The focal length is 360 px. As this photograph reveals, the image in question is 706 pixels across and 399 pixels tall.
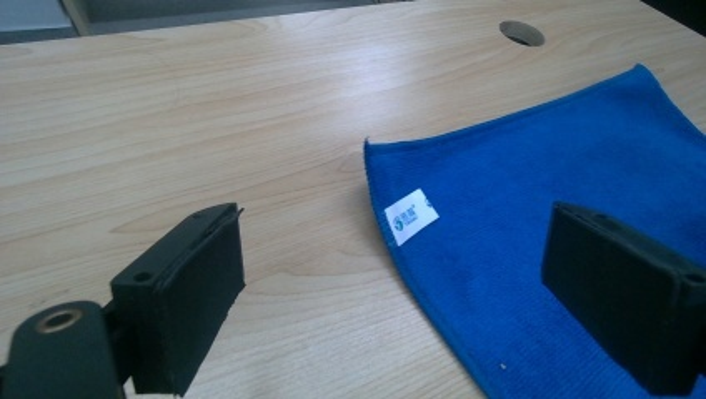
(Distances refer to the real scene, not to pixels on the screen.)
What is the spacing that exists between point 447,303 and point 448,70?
211mm

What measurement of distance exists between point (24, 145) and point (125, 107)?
0.186 feet

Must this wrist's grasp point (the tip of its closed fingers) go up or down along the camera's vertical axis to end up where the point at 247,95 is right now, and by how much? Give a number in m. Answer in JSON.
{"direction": "up", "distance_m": 0.081}

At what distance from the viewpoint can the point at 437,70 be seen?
0.31m

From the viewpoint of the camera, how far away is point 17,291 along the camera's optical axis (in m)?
0.16

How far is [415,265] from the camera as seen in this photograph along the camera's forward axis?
0.19 m

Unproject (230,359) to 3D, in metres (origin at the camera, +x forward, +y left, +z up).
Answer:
(0.154, 0.053, -0.069)

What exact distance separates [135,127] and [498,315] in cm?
23.7

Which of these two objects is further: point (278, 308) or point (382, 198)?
point (382, 198)

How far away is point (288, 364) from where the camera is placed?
0.16 metres

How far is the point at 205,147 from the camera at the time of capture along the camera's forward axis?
221 millimetres

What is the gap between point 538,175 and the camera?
0.25 meters

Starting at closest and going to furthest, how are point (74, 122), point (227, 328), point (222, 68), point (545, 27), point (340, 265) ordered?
point (227, 328) → point (340, 265) → point (74, 122) → point (222, 68) → point (545, 27)

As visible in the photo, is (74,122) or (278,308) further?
(74,122)

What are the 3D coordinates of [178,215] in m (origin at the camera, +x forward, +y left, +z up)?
(0.191, 0.093, -0.008)

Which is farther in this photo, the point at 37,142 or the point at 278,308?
the point at 37,142

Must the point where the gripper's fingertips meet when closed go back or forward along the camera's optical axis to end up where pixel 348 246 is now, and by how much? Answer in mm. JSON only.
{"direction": "forward", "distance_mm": 81}

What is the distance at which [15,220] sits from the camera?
0.18 m

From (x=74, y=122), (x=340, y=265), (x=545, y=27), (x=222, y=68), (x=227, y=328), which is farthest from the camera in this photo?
(x=545, y=27)

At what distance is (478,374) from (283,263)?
0.11 meters

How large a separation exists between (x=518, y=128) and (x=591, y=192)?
0.07 m

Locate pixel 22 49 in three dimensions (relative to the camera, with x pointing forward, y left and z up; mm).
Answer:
(250, 231, 105)

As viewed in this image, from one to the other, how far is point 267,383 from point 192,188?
0.367 ft

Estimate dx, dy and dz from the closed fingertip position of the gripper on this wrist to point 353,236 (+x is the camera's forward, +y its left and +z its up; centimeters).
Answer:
(8.5, 1.0, -1.3)

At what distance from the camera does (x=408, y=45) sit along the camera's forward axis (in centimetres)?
32.6

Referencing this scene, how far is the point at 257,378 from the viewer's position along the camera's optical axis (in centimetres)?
15.1

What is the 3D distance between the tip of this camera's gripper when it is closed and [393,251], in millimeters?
79
